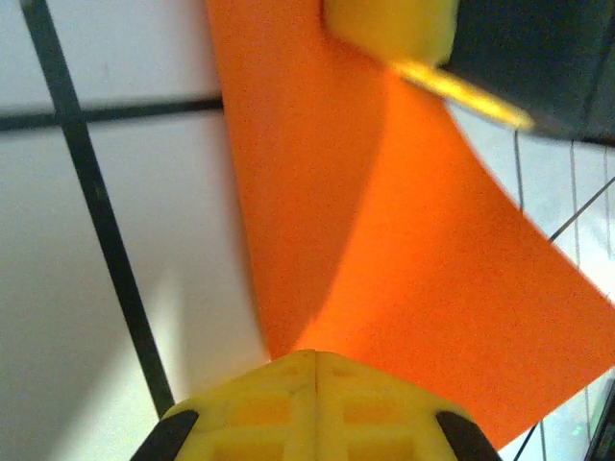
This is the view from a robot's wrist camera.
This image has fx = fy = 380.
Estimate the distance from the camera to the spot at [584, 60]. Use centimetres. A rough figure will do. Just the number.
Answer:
8
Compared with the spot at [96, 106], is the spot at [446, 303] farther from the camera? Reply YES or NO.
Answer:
YES.
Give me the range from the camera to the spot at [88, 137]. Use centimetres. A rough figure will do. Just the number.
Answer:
7
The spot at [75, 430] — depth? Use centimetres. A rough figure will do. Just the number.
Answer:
7
